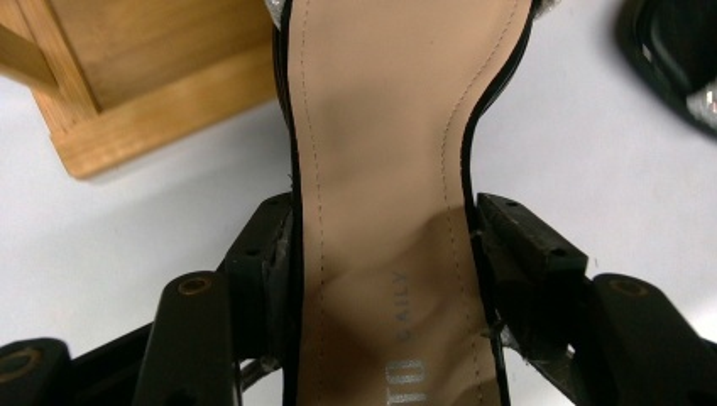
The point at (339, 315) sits 8.0 centimeters from the camera.
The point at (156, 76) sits 15.5 centimeters from the camera.
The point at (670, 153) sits 18.3 centimeters from the camera.
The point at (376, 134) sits 8.8 centimeters from the camera.
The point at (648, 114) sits 18.2 centimeters from the camera.
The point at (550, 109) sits 17.7 centimeters from the camera.
